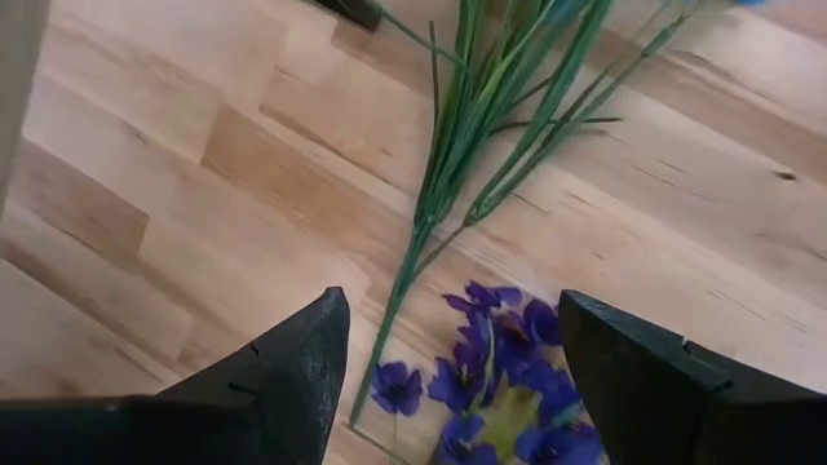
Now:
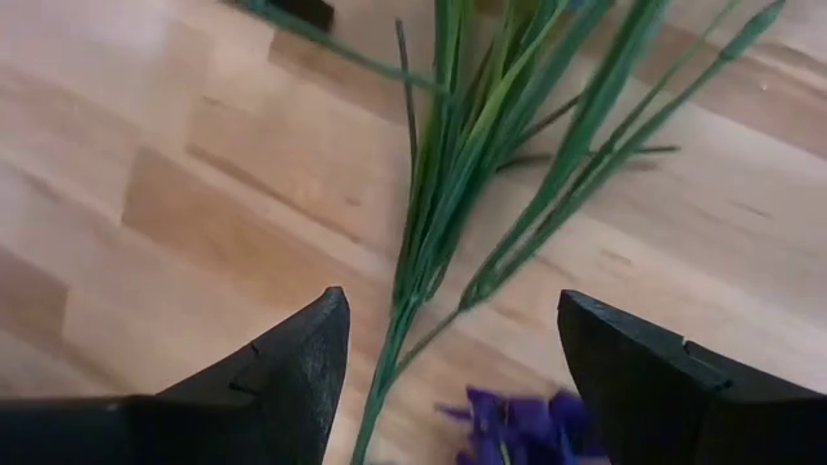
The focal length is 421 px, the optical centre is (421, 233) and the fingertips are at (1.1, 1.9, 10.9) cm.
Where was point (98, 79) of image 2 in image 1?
[192, 51]
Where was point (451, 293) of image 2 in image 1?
[454, 220]
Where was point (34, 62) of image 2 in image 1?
[142, 36]
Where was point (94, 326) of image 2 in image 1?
[167, 247]
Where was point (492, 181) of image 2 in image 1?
[489, 137]
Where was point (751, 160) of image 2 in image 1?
[670, 130]
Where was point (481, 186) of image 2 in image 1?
[482, 139]
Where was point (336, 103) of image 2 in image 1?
[379, 78]
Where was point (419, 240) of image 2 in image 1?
[437, 175]
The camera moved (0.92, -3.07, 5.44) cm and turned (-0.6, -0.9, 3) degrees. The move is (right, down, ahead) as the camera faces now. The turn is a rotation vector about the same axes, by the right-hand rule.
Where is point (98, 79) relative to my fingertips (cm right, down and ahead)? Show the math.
Match in image 1: (192, 51)
Lens distortion: small
Corrected for the turn = (192, 51) rotated by (0.6, 0.9, -3) degrees = (190, 59)
Disparity in x = 190 - 98 = 92 px
Pixels from centre = 190 - 421 = -231 px
Depth = (focal length × move right - pixels from centre × move ahead) / disparity = (421 × 0.92 - (-231) × 5.44) / 92 = (387.32 - (-1256.64)) / 92 = 1643.96 / 92 = 17.9 cm
Right of the camera ≈ -14.0 cm
Down from the camera ≈ -6.6 cm
From the fingertips = (right, down, depth) - fingertips = (-14.0, -6.6, 17.9) - (1.1, 1.9, 10.9) = (-15.1, -8.5, 7.0) cm
Is that point where the fingertips would close? no
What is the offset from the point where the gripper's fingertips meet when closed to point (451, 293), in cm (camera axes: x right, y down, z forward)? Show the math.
Match in image 1: (454, 220)
Lens distortion: small
Corrected for the turn = (454, 220) rotated by (0.6, 0.9, -3) degrees = (460, 214)
Disparity in y = 214 - 293 = -79 px
Pixels from centre = 214 - 233 = -19 px
Depth = (focal length × move down - pixels from centre × move ahead) / disparity = (421 × (-3.07) - (-19) × 5.44) / (-79) = (-1292.47 - (-103.36)) / (-79) = -1189.11 / (-79) = 15.1 cm
Right of the camera = (x - centre x) × depth / focal length = (451 - 421) × 15.1 / 421 = 1.1 cm
Down from the camera = (y - centre y) × depth / focal length = (293 - 233) × 15.1 / 421 = 2.2 cm
From the fingertips = (right, down, depth) - fingertips = (1.1, 2.2, 15.1) - (1.1, 1.9, 10.9) = (0.0, 0.3, 4.2) cm
Is that point where the fingertips would close? no
